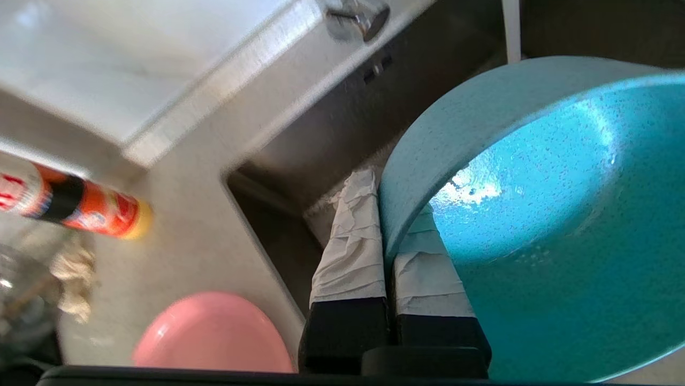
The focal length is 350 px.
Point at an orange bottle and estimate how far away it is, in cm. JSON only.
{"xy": [46, 194], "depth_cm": 33.3}
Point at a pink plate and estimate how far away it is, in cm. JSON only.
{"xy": [212, 333], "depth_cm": 36.7}
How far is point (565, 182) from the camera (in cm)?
16.0
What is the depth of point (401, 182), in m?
0.11
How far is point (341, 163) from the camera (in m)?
0.58
